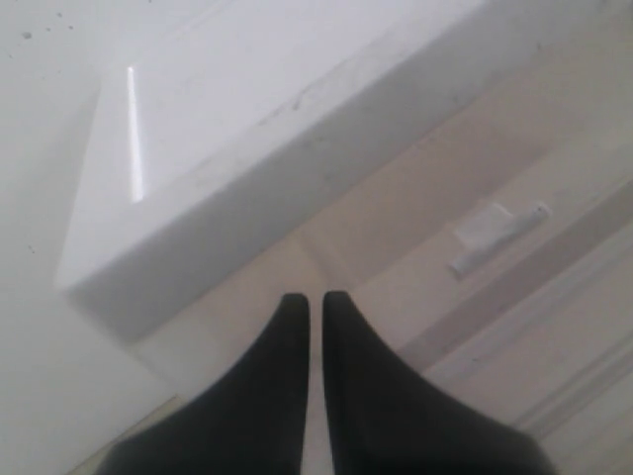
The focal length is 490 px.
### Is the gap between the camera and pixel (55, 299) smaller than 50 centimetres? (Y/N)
Y.

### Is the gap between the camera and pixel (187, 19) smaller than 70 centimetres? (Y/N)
Y.

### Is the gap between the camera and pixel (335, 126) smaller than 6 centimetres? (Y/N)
N.

